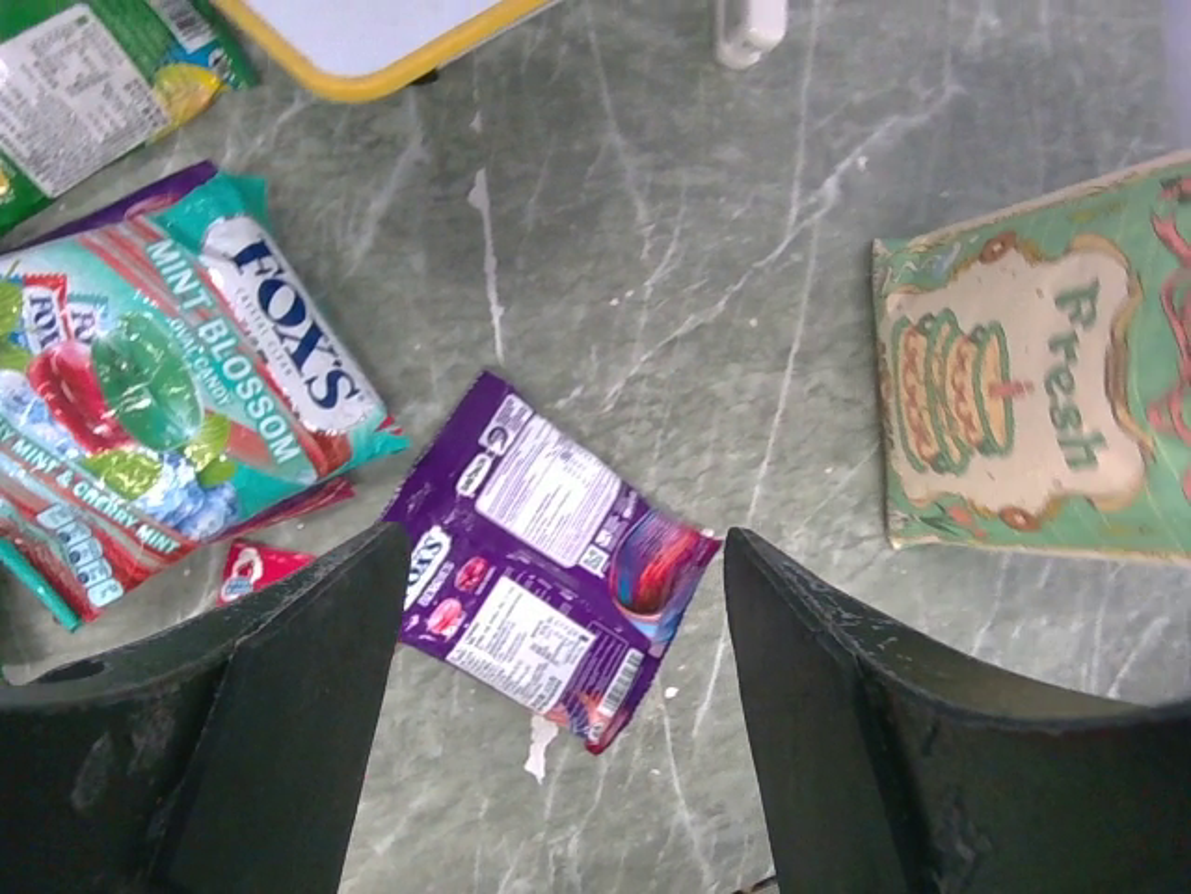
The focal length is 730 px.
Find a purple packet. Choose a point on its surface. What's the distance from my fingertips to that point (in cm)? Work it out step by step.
Where the fingertips would meet: at (599, 544), depth ≈ 14.9 cm
Purple packet: at (549, 587), depth ≈ 37.1 cm
Forward = object depth − fingertip depth = 37.1 − 14.9 = 22.2 cm
Right of the fingertips ≈ -2.3 cm
Down from the fingertips ≈ 5.0 cm
Distance = √(forward² + right² + down²) = √(22.2² + (-2.3)² + 5.0²) = 22.9 cm
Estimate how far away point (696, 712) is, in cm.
43.2
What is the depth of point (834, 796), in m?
0.080
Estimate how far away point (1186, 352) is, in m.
0.307
